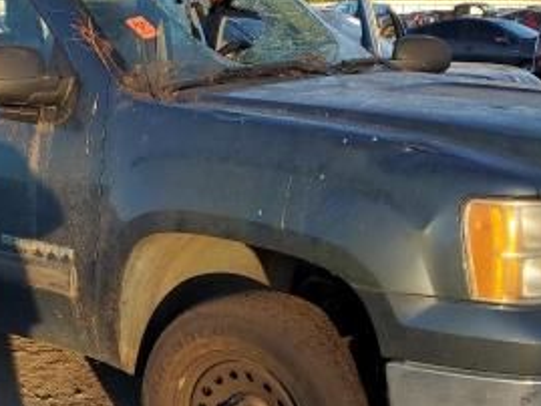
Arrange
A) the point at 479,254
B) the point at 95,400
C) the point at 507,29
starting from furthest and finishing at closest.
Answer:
1. the point at 507,29
2. the point at 95,400
3. the point at 479,254

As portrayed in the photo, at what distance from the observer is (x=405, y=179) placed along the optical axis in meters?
2.88

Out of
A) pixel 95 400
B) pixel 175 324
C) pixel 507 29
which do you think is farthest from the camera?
pixel 507 29

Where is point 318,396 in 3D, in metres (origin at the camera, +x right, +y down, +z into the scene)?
(0.14, 0.57, 3.07)

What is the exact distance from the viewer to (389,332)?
2919 mm

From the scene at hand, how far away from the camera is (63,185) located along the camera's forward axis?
3507mm

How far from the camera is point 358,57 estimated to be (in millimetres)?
4521

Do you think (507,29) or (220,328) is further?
(507,29)

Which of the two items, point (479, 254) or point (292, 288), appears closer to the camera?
point (479, 254)

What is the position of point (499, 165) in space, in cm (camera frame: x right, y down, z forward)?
(60, -10, 289)

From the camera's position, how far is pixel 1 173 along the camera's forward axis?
3645mm

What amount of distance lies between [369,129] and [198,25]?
3.89 ft

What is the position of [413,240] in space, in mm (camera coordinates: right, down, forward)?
(375, 101, 2844)

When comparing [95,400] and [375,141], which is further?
[95,400]

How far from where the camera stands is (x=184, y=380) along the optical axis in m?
3.36

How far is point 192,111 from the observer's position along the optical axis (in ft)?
10.9

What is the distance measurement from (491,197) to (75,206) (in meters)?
1.40

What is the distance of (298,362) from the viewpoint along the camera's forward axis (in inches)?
121

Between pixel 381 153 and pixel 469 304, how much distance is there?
1.55 feet

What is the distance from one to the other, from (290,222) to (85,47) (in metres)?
1.06

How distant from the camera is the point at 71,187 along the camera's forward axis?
137 inches

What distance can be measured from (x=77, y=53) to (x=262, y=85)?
0.66 metres

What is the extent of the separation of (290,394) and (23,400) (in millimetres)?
1747
